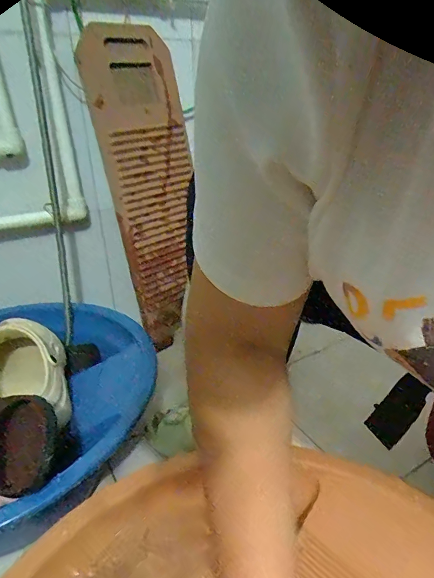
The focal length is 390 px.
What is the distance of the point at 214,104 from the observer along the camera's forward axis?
2.766 ft

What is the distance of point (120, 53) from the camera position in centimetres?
72.6

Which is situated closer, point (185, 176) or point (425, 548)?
point (425, 548)

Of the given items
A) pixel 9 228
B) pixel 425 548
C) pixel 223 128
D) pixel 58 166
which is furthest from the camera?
pixel 223 128

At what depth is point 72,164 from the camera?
2.466 ft

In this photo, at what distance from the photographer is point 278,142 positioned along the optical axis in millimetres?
934

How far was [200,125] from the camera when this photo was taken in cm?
84.6

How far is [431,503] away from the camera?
1.232 ft

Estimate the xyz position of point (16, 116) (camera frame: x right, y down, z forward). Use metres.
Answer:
(-0.371, -0.319, 0.721)

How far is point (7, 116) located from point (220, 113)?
421 millimetres

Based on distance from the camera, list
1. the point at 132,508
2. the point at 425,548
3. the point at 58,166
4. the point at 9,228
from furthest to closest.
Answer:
the point at 9,228 > the point at 58,166 > the point at 132,508 > the point at 425,548

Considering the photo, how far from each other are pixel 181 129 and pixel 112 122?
15.6 centimetres

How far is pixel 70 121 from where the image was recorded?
2.418 ft

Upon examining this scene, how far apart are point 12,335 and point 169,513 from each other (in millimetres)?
364

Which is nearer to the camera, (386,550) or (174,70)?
(386,550)

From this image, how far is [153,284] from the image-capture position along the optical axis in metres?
0.839

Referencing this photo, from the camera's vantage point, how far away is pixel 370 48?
2.970ft

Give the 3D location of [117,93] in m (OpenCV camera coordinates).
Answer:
(-0.184, -0.365, 0.724)

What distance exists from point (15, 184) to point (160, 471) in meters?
0.637

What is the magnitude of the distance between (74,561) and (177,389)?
53.7 centimetres

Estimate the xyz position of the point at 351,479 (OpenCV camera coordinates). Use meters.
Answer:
(0.137, 0.195, 0.399)

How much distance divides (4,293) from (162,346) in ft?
1.344

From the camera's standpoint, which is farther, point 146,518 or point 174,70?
point 174,70
